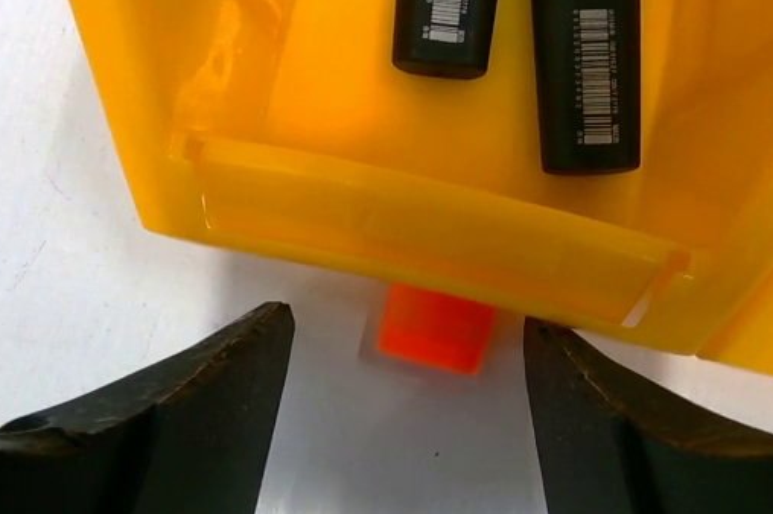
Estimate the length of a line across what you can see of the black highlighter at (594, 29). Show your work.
Actual size ≈ 2.5 cm
Edges: (535, 31), (640, 29)
Apparent size = sqrt((640 - 535)^2 + (31 - 29)^2) = 105 px
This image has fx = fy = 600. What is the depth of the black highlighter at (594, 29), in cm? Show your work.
Distance from the camera = focal length * actual size / apparent size = 600 * 2.5 / 105 = 14.3 cm
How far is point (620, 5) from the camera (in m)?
0.142
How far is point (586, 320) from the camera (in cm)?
12.4
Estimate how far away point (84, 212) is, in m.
0.156
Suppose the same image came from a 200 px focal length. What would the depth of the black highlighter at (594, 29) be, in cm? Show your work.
Distance from the camera = focal length * actual size / apparent size = 200 * 2.5 / 105 = 4.8 cm
